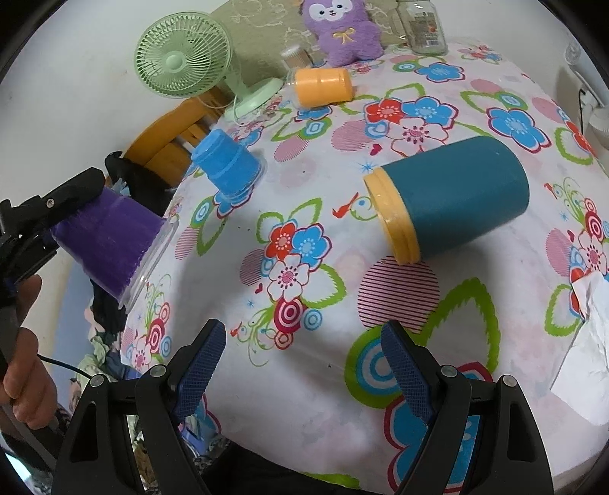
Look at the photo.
the spot at (430, 198) vs the spot at (214, 138), which is further away
The spot at (214, 138)
which one is more distant the spot at (362, 370) or the spot at (428, 214)
The spot at (362, 370)
Which object lies further away from the lens, the spot at (290, 419) or the spot at (238, 339)?
The spot at (238, 339)
Any idea how far the spot at (428, 214) is from the spot at (238, 339)?
18.0cm
What depth does the camera see the spot at (448, 313) at?
12.8cm
What's the as-the-crow-flies distance from the spot at (214, 138) to the spot at (430, 198)?
24.2cm
How much is the distance from the spot at (448, 313) to the spot at (290, 419)?
13.3cm
